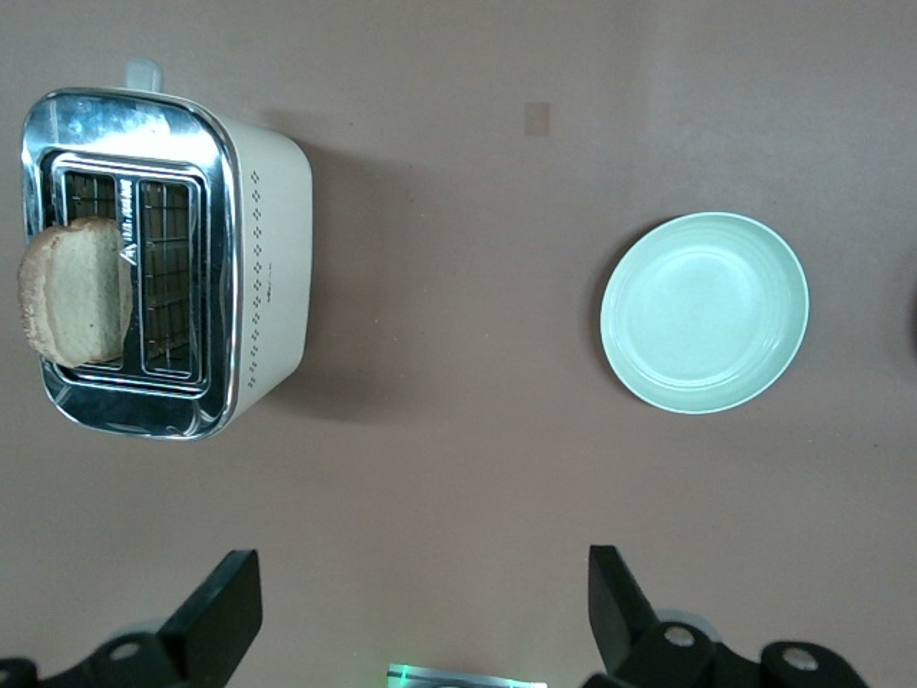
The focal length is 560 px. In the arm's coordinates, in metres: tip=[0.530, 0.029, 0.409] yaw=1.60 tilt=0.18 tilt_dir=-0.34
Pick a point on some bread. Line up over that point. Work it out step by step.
Bread: at (75, 278)
Where the gripper would land: (479, 307)
Error right in the image ≈ -0.264 m
Error up in the image ≈ 0.060 m
Image right, in the arm's axes = (cos(yaw), sin(yaw)) = (cos(1.60), sin(1.60)) = (-0.029, 1.000)
Image up, in the arm's axes = (-sin(yaw), cos(yaw)) = (-1.000, -0.029)
Move = error right × image right + error up × image up = -0.264 × (-0.029, 1.000) + 0.060 × (-1.000, -0.029) = (-0.052, -0.266) m
Goal = tip + move = (0.530, 0.029) + (-0.052, -0.266) = (0.478, -0.237) m
Distance to move = √((-0.052)² + (-0.266)²) = 0.271 m
Lined up before moving (within 0.02 m)? 0.271 ≥ 0.02, so no
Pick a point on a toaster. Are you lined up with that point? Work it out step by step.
Toaster: at (205, 192)
Where the gripper would land: (479, 307)
Error right in the image ≈ -0.177 m
Error up in the image ≈ 0.114 m
Image right, in the arm's axes = (cos(yaw), sin(yaw)) = (cos(1.60), sin(1.60)) = (-0.029, 1.000)
Image up, in the arm's axes = (-sin(yaw), cos(yaw)) = (-1.000, -0.029)
Move = error right × image right + error up × image up = -0.177 × (-0.029, 1.000) + 0.114 × (-1.000, -0.029) = (-0.109, -0.180) m
Goal = tip + move = (0.530, 0.029) + (-0.109, -0.180) = (0.421, -0.151) m
Distance to move = √((-0.109)² + (-0.180)²) = 0.210 m
Lined up (within 0.02 m)? 0.210 ≥ 0.02, so no
